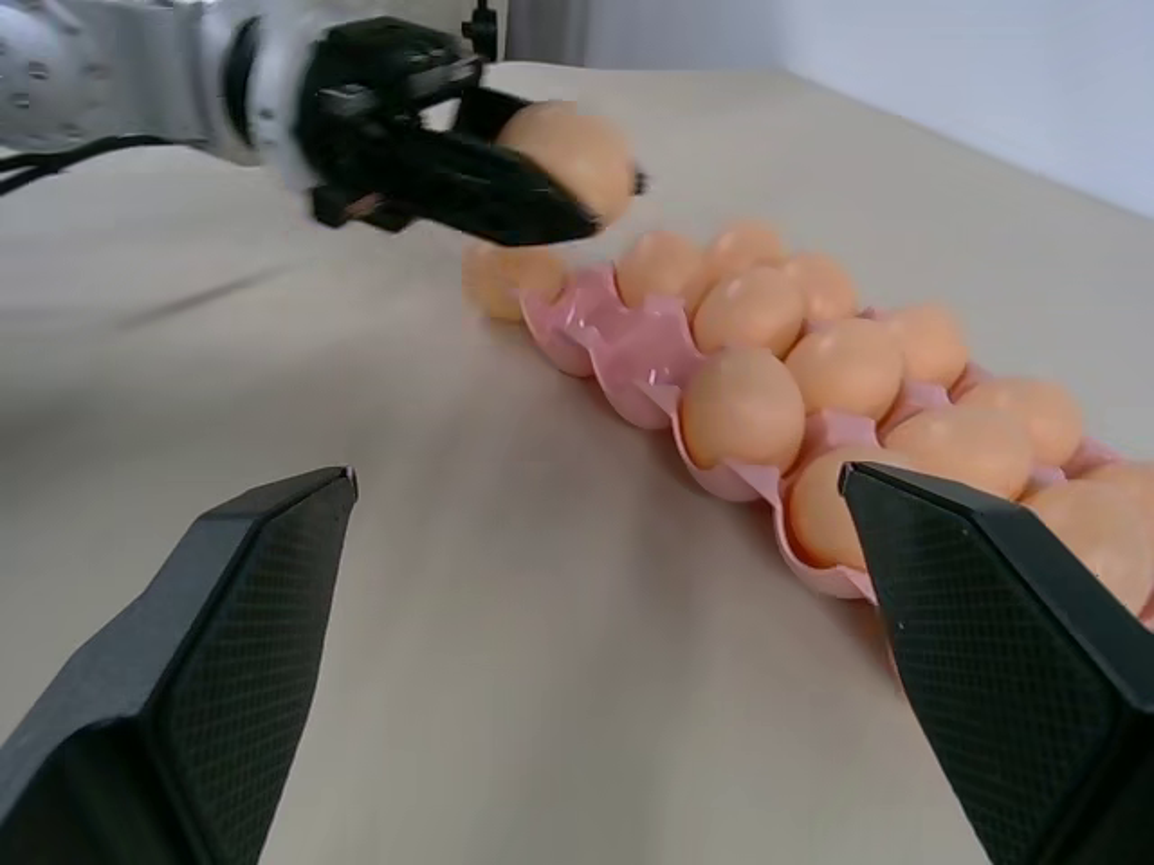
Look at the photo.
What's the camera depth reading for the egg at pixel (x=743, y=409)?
About 23.0 cm from the camera.
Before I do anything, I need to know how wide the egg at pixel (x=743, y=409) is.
My estimate is 4.0 cm.
